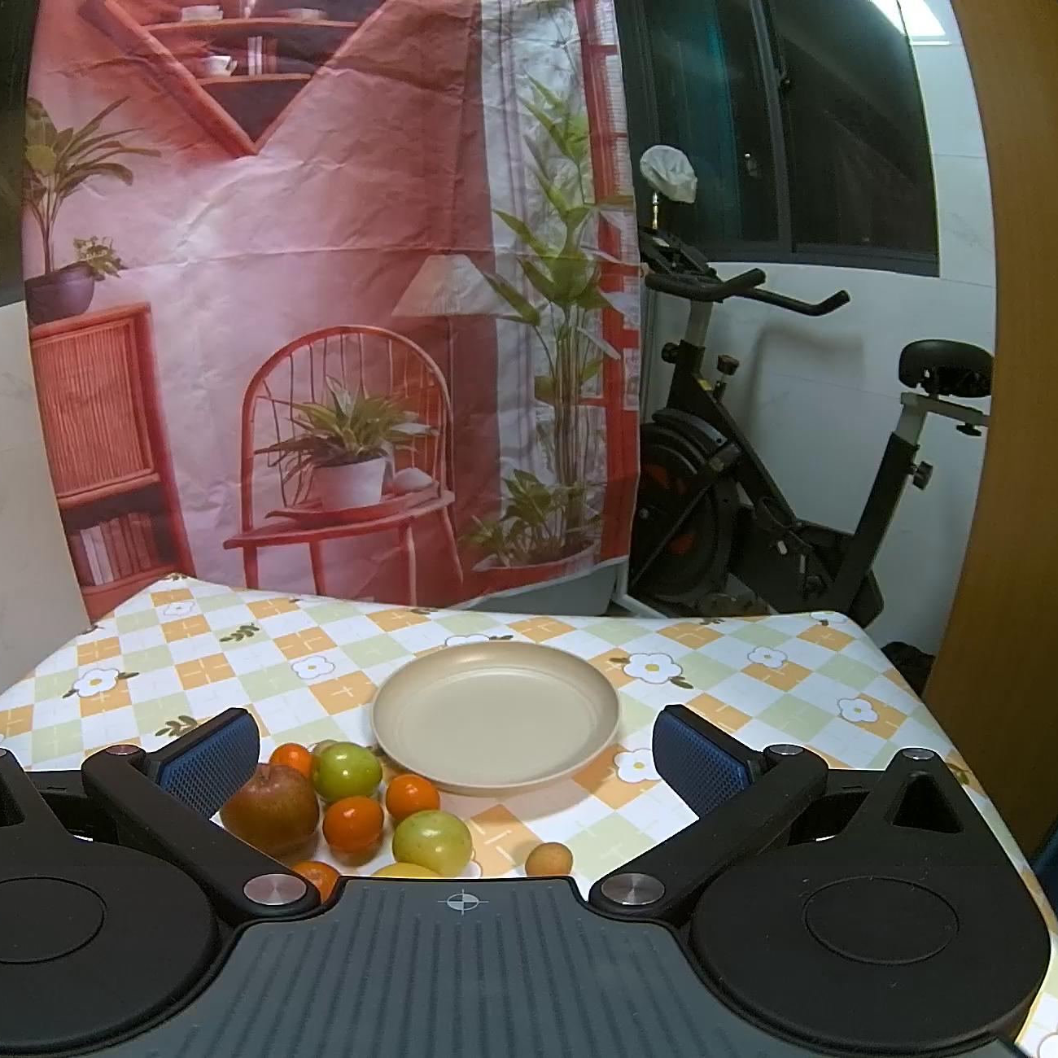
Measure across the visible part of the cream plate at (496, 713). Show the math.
Real span ≈ 19.5 cm
Edges: (370, 718), (619, 718)
Apparent span = 619 − 370 = 249 px
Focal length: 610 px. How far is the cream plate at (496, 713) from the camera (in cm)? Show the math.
Distance = focal length × real span ÷ apparent span = 610 × 19.5 ÷ 249 = 47.8 cm
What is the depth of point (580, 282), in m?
1.204
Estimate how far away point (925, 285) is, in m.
0.941
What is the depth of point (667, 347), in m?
1.377
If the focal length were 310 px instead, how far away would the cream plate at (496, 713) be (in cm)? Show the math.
Distance = focal length × real span ÷ apparent span = 310 × 19.5 ÷ 249 = 24.3 cm
